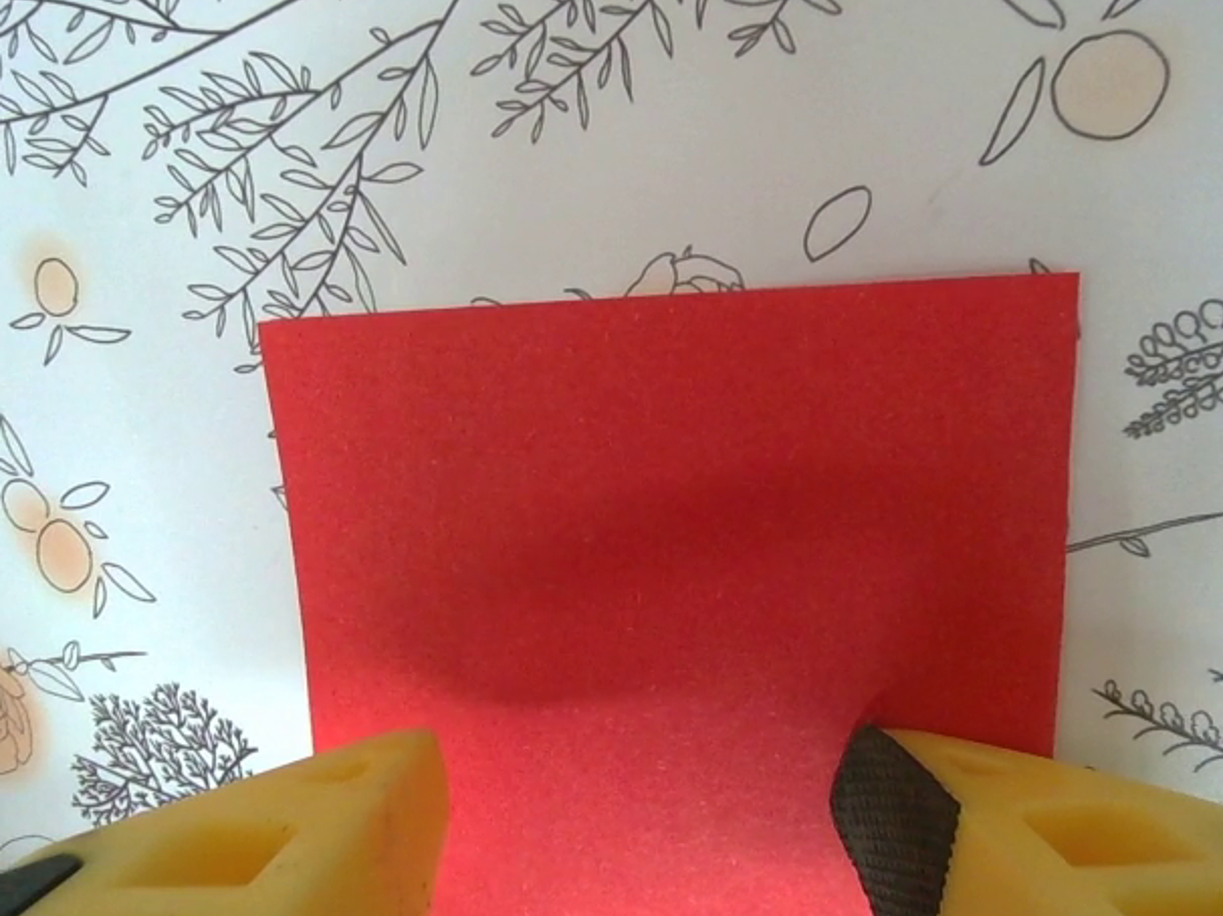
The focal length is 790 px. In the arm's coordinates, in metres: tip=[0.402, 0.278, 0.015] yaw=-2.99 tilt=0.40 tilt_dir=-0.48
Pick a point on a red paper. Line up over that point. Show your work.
Red paper: at (626, 543)
Going straight down, the gripper lands at: (668, 750)
Error right in the image: about -0.004 m
Error up in the image: about 0.026 m
Image right, in the arm's axes = (cos(yaw), sin(yaw)) = (cos(-2.99), sin(-2.99)) = (-0.989, -0.151)
Image up, in the arm's axes = (-sin(yaw), cos(yaw)) = (0.151, -0.989)
Move = error right * image right + error up * image up = -0.004 * (-0.989, -0.151) + 0.026 * (0.151, -0.989) = (0.008, -0.025) m
New position = tip + move = (0.402, 0.278) + (0.008, -0.025) = (0.410, 0.253) m
Distance to move = sqrt(0.008^2 + (-0.025)^2) = 0.026 m
Lined up before moving (within 0.02 m)? 0.026 >= 0.02, so no
